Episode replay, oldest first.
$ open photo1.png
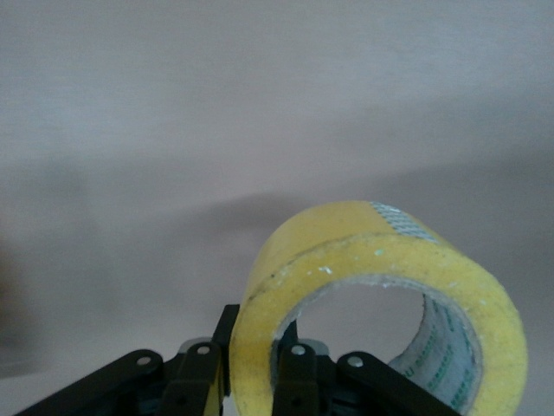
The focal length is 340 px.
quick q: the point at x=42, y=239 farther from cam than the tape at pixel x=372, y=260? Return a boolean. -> True
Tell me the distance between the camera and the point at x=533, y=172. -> 27.0 cm.
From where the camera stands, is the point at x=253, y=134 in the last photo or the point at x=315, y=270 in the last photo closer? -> The point at x=315, y=270 in the last photo.
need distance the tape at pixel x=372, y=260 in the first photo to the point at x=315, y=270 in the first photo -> 1.9 cm.
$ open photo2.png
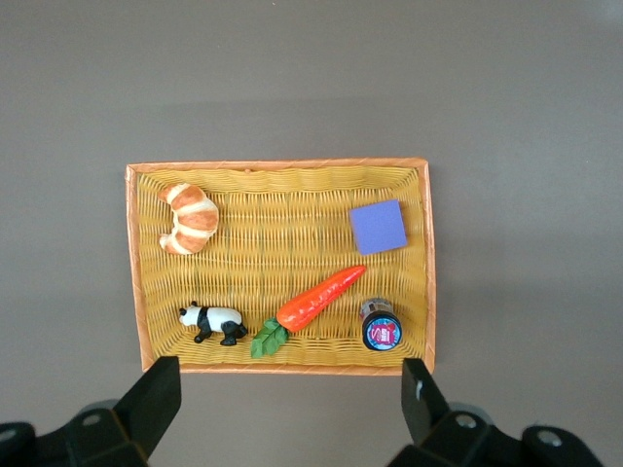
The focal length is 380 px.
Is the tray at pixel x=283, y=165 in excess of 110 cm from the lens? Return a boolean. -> False
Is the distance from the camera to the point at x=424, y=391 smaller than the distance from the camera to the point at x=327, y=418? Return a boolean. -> True
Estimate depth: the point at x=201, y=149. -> 55.0 cm.
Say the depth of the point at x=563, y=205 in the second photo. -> 53.2 cm.
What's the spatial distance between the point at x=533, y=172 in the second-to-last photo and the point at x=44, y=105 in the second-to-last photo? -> 38.1 cm.
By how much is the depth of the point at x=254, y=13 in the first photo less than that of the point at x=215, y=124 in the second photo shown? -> 31.6 cm.
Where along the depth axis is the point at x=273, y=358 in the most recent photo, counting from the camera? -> 51.8 cm.
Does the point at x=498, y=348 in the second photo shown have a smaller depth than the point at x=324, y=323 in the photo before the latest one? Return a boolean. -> False
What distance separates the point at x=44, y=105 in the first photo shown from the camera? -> 24.1 cm.
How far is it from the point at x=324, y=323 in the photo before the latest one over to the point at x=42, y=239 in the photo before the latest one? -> 24.6 cm.
